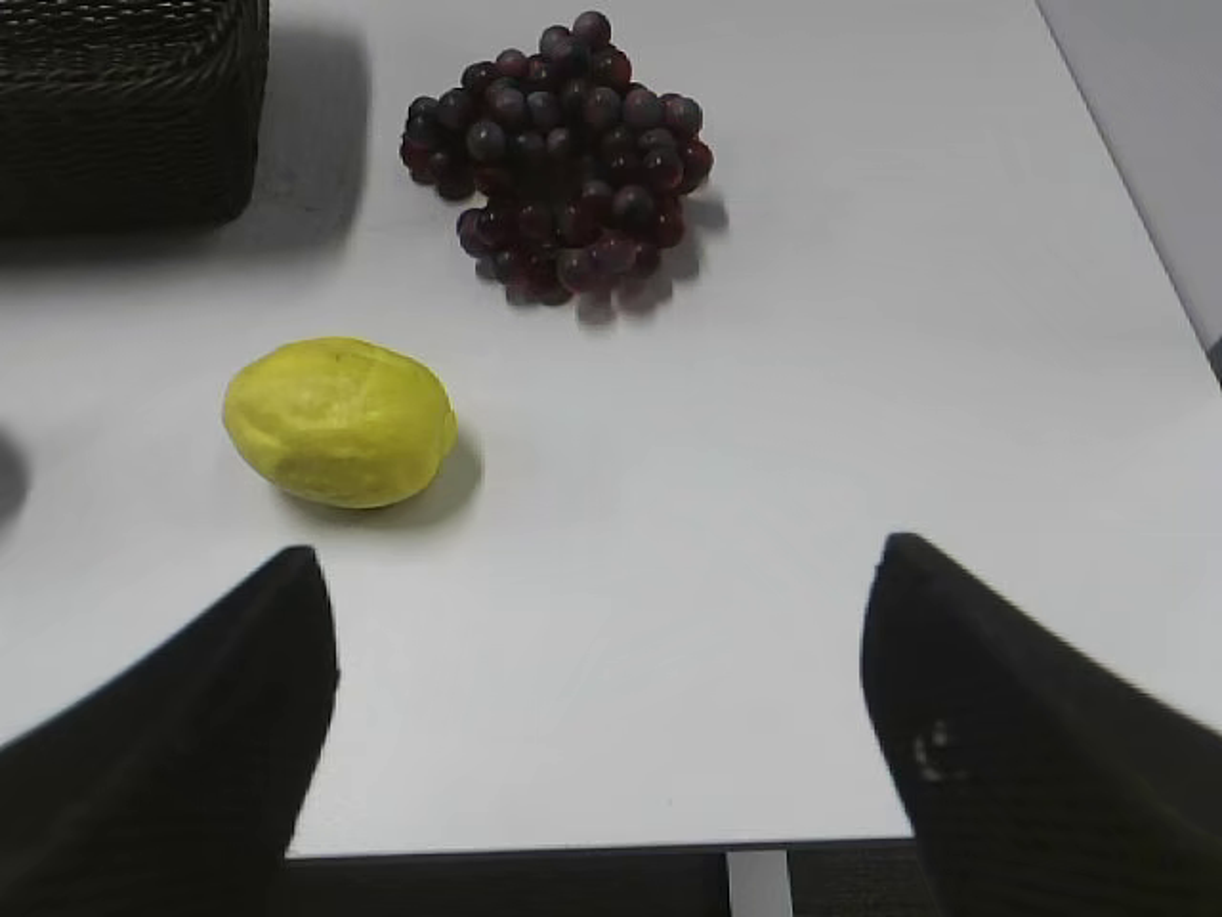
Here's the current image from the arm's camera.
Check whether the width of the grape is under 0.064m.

no

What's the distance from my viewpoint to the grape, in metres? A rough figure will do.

0.43m

